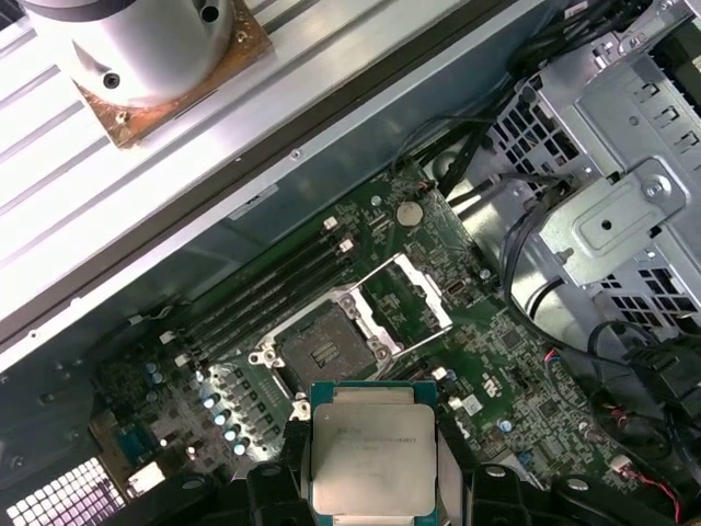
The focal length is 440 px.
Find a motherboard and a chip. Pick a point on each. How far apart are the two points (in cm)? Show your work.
Motherboard: at (380, 290), depth ~ 33.3 cm
Chip: at (330, 351), depth ~ 32.8 cm
Difference in the image plane ~ 5.9 cm
Depth difference = 33.3 - 32.8 = 0.5 cm
Total distance = sqrt(difference in the image plane**2 + depth difference**2) = sqrt(5.9**2 + 0.5**2) = 5.9 cm
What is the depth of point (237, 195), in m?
0.188
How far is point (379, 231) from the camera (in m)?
0.337
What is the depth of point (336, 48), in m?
0.367
